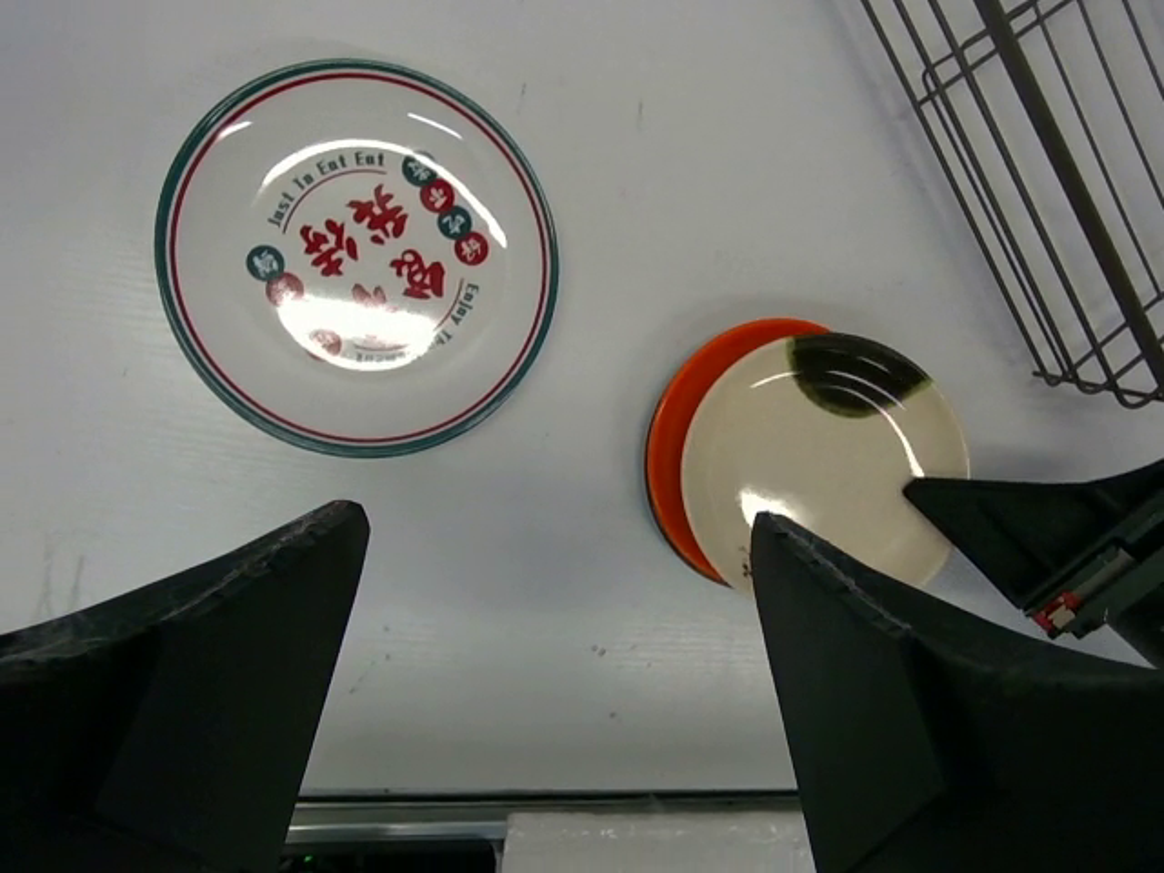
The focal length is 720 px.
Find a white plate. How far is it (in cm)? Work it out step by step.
Pixel: (357, 253)
Edges: (157, 258), (555, 258)
Apparent size = 555 - 157 = 398 px
True size ≈ 17.9 cm
Depth = focal length × true size / apparent size = 720 × 17.9 / 398 = 32.4 cm
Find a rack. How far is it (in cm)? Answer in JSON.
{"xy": [1052, 64], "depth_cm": 43.6}
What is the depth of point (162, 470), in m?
0.34
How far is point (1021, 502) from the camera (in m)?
0.34
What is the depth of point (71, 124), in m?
0.32
